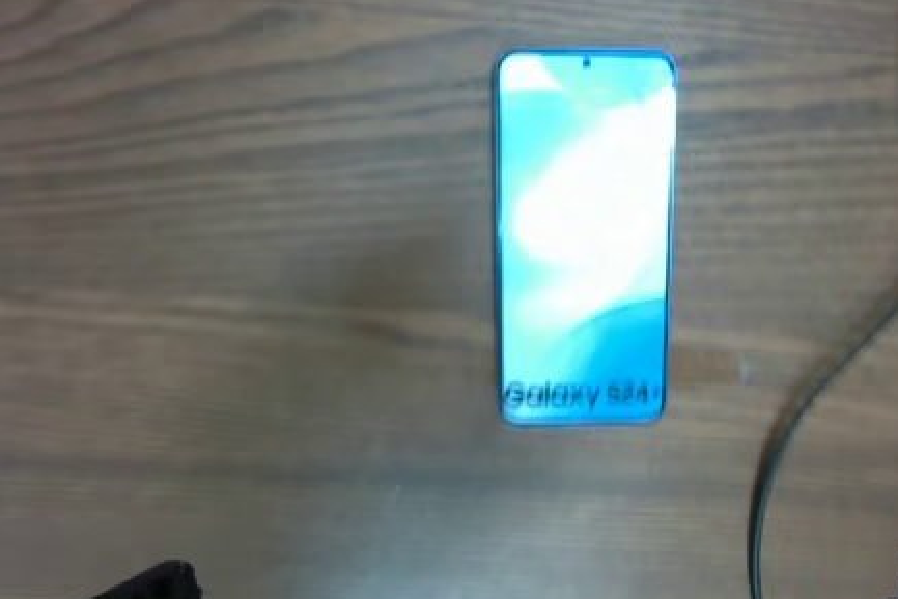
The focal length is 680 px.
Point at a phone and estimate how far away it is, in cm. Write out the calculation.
Location: (585, 100)
Edge pixels: (585, 50), (585, 423)
Size in pixels = 423 - 50 = 373 px
True size ≈ 15.7 cm
Depth = focal length · true size / size in pixels = 680 · 15.7 / 373 = 28.6 cm
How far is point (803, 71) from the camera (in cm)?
29.0
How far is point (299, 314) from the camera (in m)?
0.292
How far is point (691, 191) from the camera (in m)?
0.296
